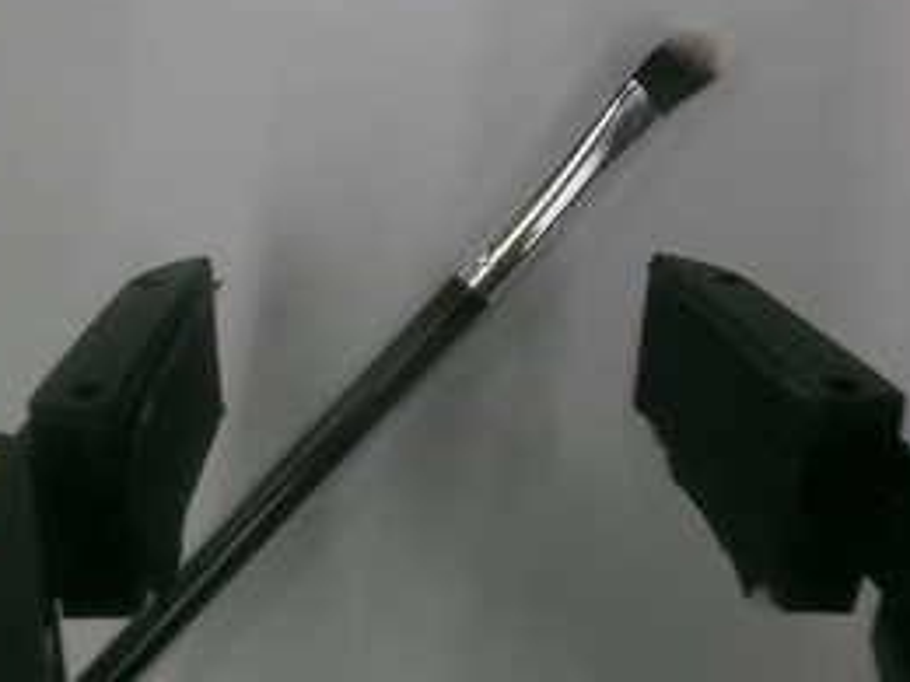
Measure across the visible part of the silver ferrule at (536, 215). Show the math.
True size ≈ 4.2 cm
Opposite edges: (470, 288), (645, 97)
Apparent size = √((645 − 470)² + (288 − 97)²) = 259 px
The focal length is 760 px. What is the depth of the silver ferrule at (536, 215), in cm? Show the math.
Distance from the camera = focal length × true size ÷ apparent size = 760 × 4.2 ÷ 259 = 12.3 cm
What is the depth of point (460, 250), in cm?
12.4
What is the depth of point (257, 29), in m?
0.126
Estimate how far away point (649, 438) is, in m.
0.122
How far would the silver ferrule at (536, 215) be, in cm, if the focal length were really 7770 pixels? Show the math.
Distance from the camera = focal length × true size ÷ apparent size = 7770 × 4.2 ÷ 259 = 126.0 cm
